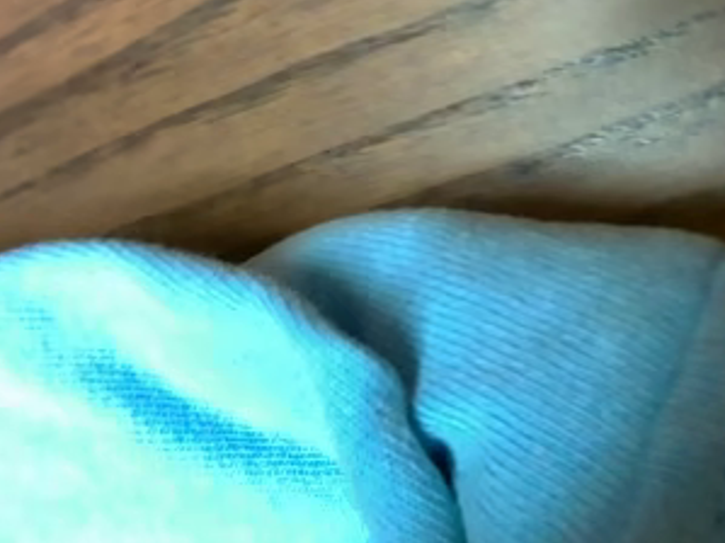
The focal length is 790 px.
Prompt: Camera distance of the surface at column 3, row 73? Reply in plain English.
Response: Approximately 0.116 meters.

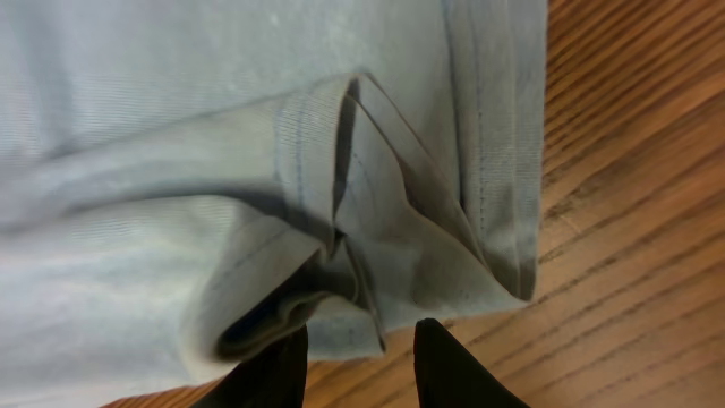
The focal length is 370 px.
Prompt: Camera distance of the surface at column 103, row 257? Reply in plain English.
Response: Approximately 0.117 meters.

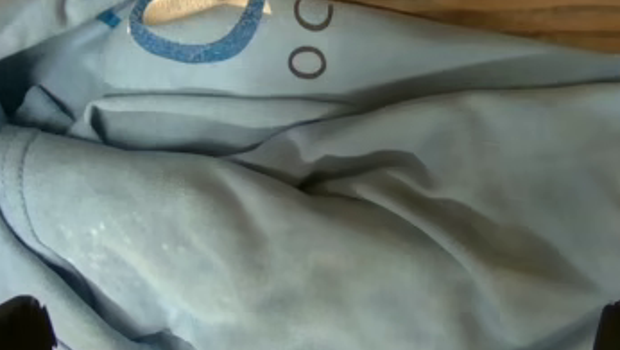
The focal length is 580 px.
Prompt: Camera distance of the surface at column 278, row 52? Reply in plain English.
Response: Approximately 0.205 meters.

